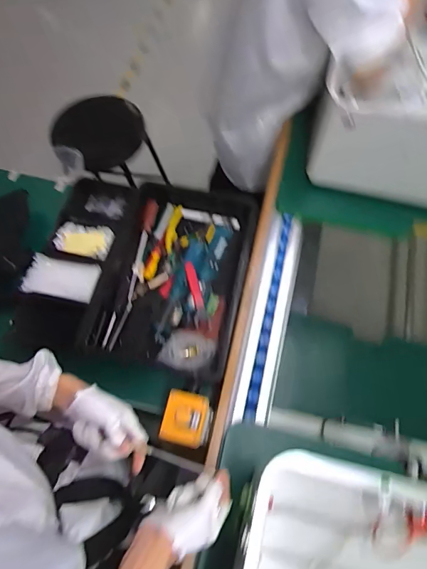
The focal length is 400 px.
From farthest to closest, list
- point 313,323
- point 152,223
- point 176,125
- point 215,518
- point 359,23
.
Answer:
point 176,125 → point 313,323 → point 152,223 → point 359,23 → point 215,518

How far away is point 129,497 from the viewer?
24.48 inches

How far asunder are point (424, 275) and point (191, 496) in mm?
943

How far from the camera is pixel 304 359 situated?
3.835ft

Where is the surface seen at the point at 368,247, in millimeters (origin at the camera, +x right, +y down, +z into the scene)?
(475, -112, 1214)

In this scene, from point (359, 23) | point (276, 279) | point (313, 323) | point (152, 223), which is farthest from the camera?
point (313, 323)

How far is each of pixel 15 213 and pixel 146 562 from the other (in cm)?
74.7

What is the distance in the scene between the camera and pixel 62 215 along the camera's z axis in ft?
3.140

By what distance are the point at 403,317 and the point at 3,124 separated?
230.6 cm

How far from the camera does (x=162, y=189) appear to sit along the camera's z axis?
0.970m

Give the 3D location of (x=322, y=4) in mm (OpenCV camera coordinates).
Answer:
(197, -508, 721)

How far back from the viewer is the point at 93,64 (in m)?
2.159

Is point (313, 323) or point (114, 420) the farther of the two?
point (313, 323)

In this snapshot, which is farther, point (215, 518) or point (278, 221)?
point (278, 221)

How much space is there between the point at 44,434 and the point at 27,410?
2.17 inches

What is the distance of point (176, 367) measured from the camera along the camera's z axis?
0.751m

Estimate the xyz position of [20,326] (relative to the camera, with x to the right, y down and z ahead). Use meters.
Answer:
(-0.407, 0.088, 0.841)

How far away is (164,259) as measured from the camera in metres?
0.923

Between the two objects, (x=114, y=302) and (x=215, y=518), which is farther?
(x=114, y=302)

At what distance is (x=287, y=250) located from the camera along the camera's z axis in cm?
88.5

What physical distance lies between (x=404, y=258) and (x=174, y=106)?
4.529 feet

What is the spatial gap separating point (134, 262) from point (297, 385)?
0.598 metres

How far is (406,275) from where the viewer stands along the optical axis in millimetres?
1172
